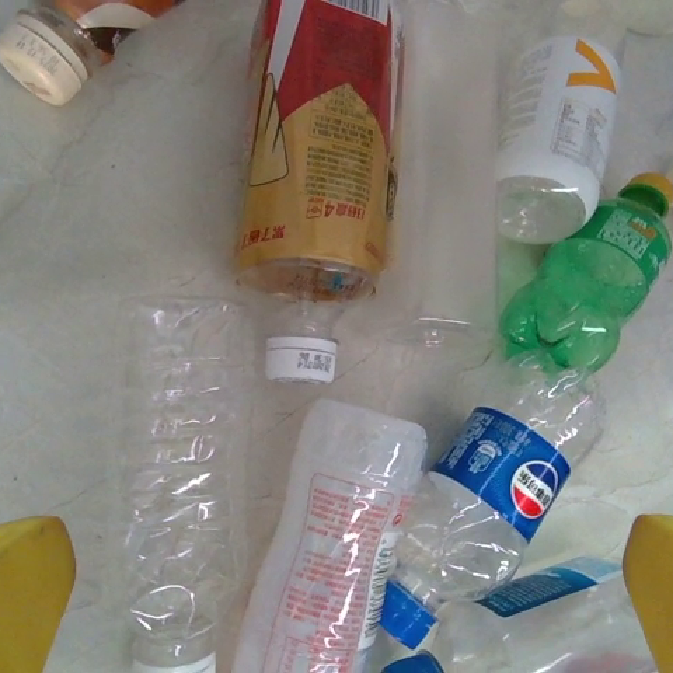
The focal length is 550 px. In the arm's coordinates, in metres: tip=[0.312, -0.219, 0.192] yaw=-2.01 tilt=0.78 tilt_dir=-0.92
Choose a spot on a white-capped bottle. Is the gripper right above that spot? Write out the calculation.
White-capped bottle: at (313, 613)
Going straight down, the gripper lands at: (198, 498)
Offset right in the image: about 0.042 m
Offset up in the image: about -0.042 m
Image right, in the arm's axes = (cos(yaw), sin(yaw)) = (cos(-2.01), sin(-2.01)) = (-0.425, -0.905)
Image up, in the arm's axes = (-sin(yaw), cos(yaw)) = (0.905, -0.425)
Move = offset right * image right + offset up * image up = 0.042 * (-0.425, -0.905) + (-0.042) * (0.905, -0.425) = (-0.056, -0.020) m
Target = tip + move = (0.312, -0.219) + (-0.056, -0.020) = (0.256, -0.239) m
Distance to move = sqrt((-0.056)^2 + (-0.020)^2) = 0.059 m
Lined up (within 0.02 m)? 0.059 >= 0.02, so no
